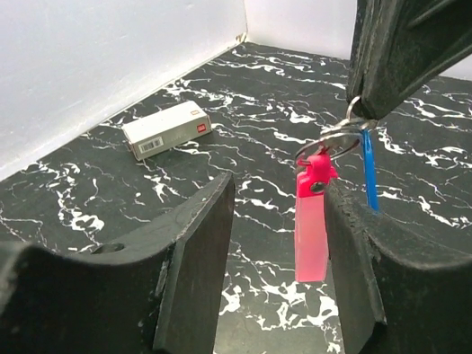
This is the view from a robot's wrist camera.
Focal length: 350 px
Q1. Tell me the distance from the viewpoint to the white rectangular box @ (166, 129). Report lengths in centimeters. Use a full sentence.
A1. From the viewpoint of this photo, the white rectangular box @ (166, 129) is 49.0 cm away.

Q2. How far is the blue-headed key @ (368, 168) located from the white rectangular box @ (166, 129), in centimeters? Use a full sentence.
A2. In the real scene, the blue-headed key @ (368, 168) and the white rectangular box @ (166, 129) are separated by 39.7 cm, point to point.

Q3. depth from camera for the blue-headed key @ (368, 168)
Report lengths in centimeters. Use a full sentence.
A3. From where the picture was taken, the blue-headed key @ (368, 168) is about 14.5 cm away.

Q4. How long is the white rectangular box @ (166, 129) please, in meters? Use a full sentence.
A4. In the real world, the longest dimension of the white rectangular box @ (166, 129) is about 0.114 m.

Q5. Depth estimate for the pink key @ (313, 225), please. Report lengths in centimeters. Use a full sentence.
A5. Along the camera's viewing axis, the pink key @ (313, 225) is 16.8 cm out.

